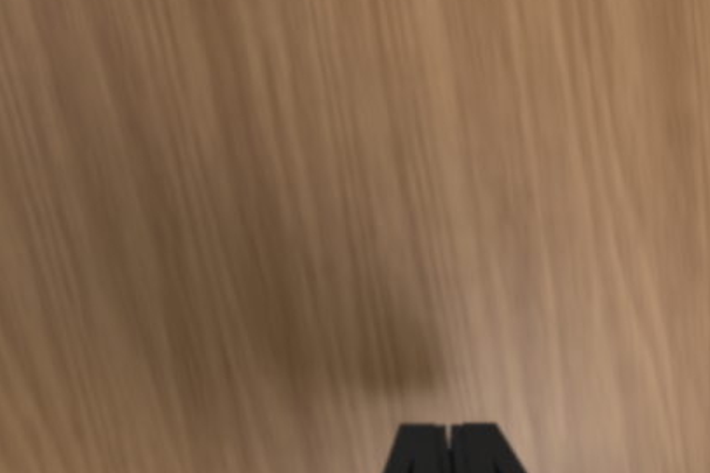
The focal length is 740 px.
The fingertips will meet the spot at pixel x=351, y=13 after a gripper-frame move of 1.4 centimetres left, 5.6 centimetres up and 3.8 centimetres forward.
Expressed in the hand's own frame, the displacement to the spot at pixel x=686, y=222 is 4.2 centimetres right, 2.2 centimetres up and 3.0 centimetres forward.
